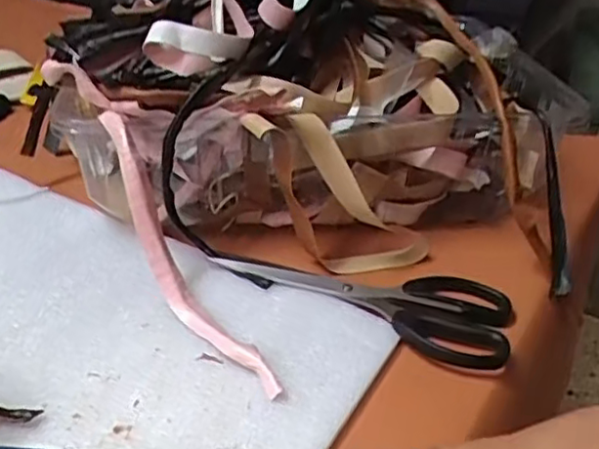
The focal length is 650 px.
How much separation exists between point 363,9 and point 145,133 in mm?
182

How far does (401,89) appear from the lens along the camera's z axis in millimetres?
455

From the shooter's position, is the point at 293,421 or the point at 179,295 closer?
the point at 293,421

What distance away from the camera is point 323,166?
41.6 centimetres

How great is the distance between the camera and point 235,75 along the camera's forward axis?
1.391 ft

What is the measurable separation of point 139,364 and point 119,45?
0.252 metres

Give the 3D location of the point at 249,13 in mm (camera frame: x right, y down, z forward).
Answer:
(-37, -157, 483)

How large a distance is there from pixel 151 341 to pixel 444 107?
0.241 meters

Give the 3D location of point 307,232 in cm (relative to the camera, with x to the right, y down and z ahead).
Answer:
(0.5, 0.6, 43.6)

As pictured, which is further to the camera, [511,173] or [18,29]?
[18,29]

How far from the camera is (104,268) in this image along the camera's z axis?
440 mm

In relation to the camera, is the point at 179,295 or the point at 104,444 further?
the point at 179,295

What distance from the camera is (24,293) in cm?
41.6

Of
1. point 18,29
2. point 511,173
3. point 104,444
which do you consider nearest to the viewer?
point 104,444

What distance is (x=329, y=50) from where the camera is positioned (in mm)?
452

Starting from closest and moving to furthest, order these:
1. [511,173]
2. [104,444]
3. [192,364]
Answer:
[104,444] < [192,364] < [511,173]

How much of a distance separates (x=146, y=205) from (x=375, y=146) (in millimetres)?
158

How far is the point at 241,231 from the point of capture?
19.13 inches

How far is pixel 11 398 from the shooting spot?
1.119ft

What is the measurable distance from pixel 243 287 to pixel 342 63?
171mm

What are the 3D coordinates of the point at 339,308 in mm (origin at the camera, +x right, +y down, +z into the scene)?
(25, 54, 412)

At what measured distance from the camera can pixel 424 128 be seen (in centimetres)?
43.8

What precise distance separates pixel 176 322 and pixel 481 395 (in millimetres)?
185
